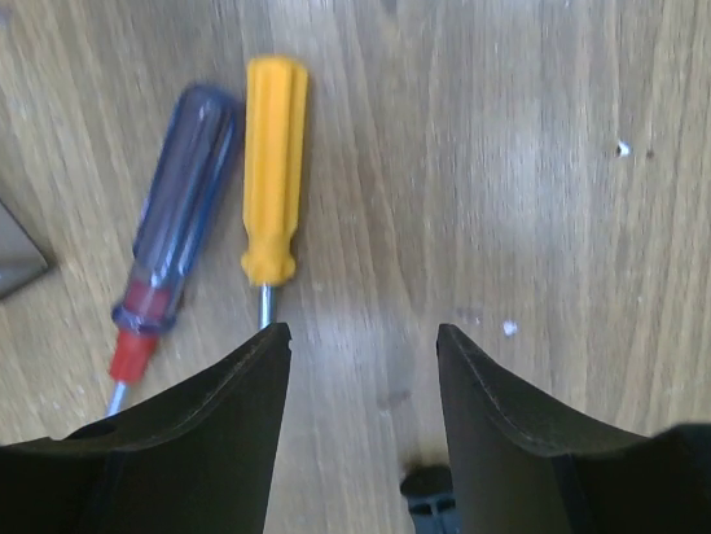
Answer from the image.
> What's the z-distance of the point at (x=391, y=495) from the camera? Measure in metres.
Depth: 0.206 m.
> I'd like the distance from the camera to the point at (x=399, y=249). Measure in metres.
0.174 m or so.
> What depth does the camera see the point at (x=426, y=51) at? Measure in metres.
It's roughly 0.154 m from the lens.
